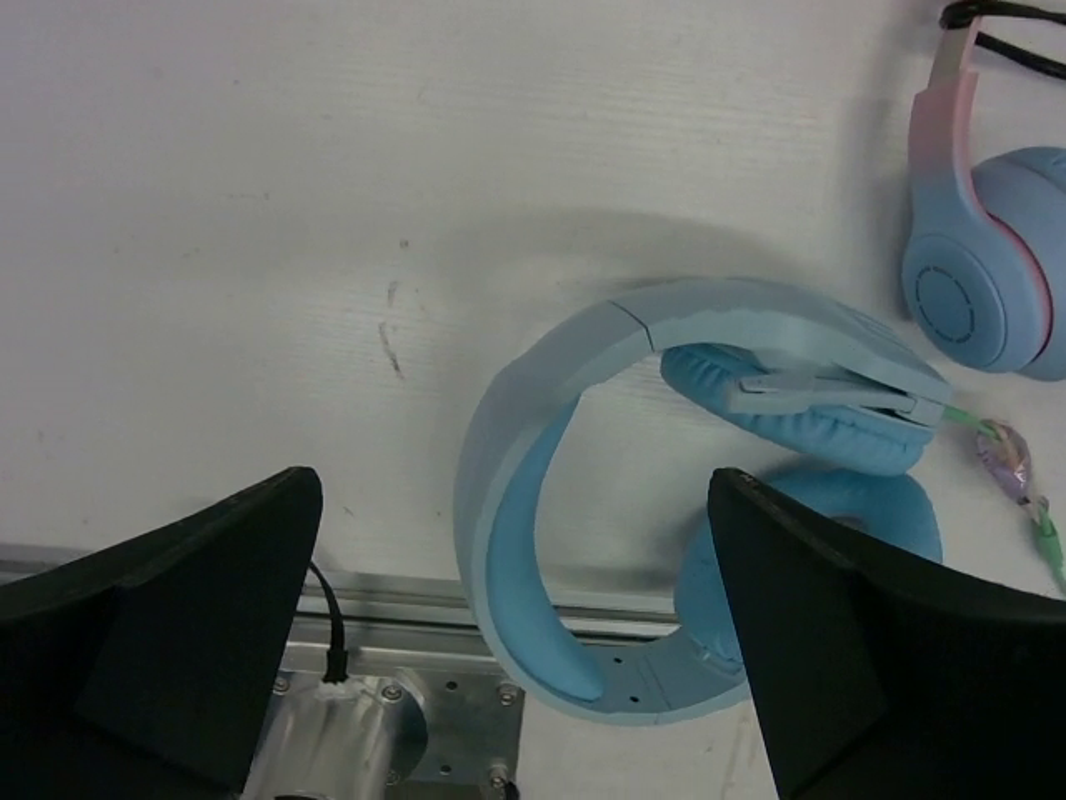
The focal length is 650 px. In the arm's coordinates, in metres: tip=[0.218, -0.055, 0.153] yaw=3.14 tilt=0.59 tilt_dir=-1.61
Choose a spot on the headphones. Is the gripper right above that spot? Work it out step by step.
Headphones: pixel (778, 359)
Spot straight below the gripper: (515, 395)
Gap right in the picture ≈ 0.090 m
Gap up in the picture ≈ 0.010 m
Picture right, in the arm's axes = (cos(yaw), sin(yaw)) = (cos(3.14), sin(3.14)) = (-1.000, 0.002)
Picture up, in the arm's axes = (-sin(yaw), cos(yaw)) = (-0.002, -1.000)
Move = gap right × picture right + gap up × picture up = 0.090 × (-1.000, 0.002) + 0.010 × (-0.002, -1.000) = (-0.090, -0.010) m
Target = tip + move = (0.218, -0.055) + (-0.090, -0.010) = (0.128, -0.065) m
Distance to move = √((-0.090)² + (-0.010)²) = 0.091 m
Lined up (within 0.02 m)? 0.091 ≥ 0.02, so no
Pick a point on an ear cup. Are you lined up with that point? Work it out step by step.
Ear cup: pixel (838, 434)
Spot straight below the gripper: (515, 395)
Gap right in the picture ≈ 0.112 m
Gap up in the picture ≈ -0.016 m
Picture right, in the arm's axes = (cos(yaw), sin(yaw)) = (cos(3.14), sin(3.14)) = (-1.000, 0.002)
Picture up, in the arm's axes = (-sin(yaw), cos(yaw)) = (-0.002, -1.000)
Move = gap right × picture right + gap up × picture up = 0.112 × (-1.000, 0.002) + (-0.016) × (-0.002, -1.000) = (-0.112, 0.016) m
Target = tip + move = (0.218, -0.055) + (-0.112, 0.016) = (0.106, -0.039) m
Distance to move = √((-0.112)² + 0.016²) = 0.113 m
Lined up (within 0.02 m)? 0.113 ≥ 0.02, so no
